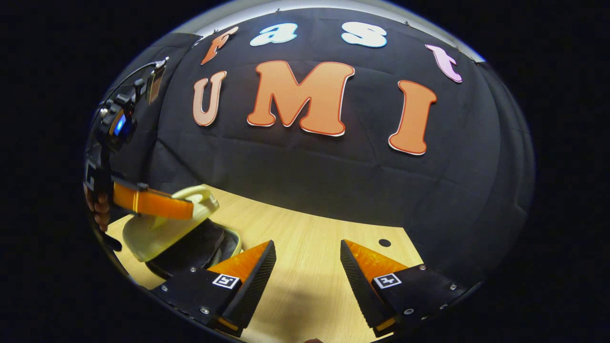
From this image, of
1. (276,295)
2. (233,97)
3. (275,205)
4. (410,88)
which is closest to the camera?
(276,295)

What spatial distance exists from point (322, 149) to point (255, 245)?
1.338 ft

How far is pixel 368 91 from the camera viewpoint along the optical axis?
369 mm

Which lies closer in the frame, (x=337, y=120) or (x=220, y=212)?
(x=337, y=120)

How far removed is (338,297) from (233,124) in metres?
0.737

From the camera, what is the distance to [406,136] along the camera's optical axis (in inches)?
15.77

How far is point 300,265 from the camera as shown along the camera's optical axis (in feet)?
1.264

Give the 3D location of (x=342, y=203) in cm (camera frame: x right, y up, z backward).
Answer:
(15.4, -7.4, -58.8)

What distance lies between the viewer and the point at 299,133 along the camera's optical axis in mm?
497

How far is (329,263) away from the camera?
40.5 cm

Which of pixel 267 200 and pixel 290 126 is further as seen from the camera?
pixel 267 200

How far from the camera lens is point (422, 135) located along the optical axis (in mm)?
378

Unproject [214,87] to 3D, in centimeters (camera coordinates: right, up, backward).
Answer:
(-38.4, 48.7, -46.5)

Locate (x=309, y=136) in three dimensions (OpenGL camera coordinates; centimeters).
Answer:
(2.2, 18.9, -49.2)

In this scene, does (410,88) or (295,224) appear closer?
(410,88)

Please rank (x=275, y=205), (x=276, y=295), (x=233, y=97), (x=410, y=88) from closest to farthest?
(x=276, y=295) < (x=410, y=88) < (x=233, y=97) < (x=275, y=205)

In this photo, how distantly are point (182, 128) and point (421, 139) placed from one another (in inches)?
41.99

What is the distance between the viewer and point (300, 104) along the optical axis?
1.453 feet

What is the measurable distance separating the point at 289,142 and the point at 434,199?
0.626m

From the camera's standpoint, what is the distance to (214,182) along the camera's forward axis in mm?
715

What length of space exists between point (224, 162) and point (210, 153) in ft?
0.322

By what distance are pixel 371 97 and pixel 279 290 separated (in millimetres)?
650

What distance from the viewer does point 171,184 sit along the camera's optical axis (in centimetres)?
62.3
